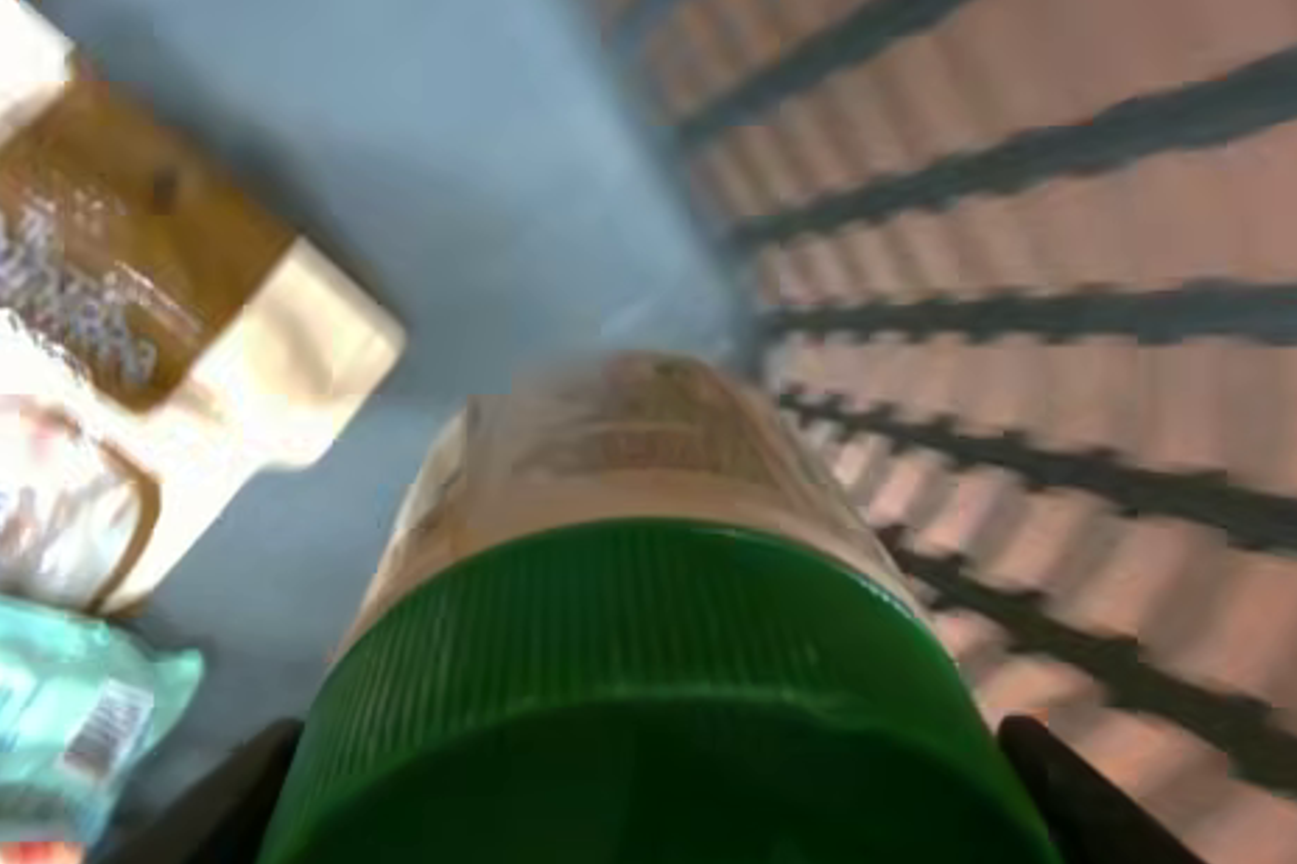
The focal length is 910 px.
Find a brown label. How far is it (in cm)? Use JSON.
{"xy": [102, 239], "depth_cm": 23.5}
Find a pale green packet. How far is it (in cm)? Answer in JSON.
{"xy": [20, 703], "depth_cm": 24.7}
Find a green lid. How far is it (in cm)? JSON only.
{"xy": [647, 745], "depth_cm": 6.2}
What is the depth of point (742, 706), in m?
0.062
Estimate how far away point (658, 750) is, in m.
0.062
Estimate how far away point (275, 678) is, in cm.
29.3
